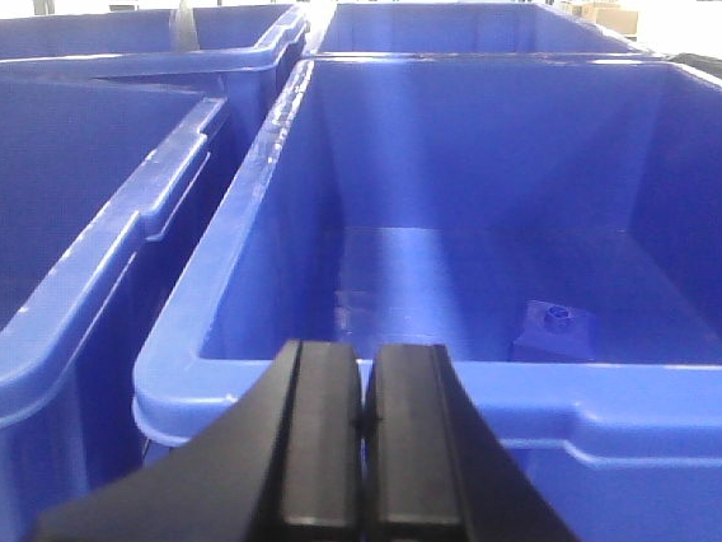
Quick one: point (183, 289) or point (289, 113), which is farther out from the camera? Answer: point (289, 113)
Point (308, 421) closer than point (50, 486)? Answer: Yes
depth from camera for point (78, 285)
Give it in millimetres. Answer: 216
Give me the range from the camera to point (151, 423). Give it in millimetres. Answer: 167
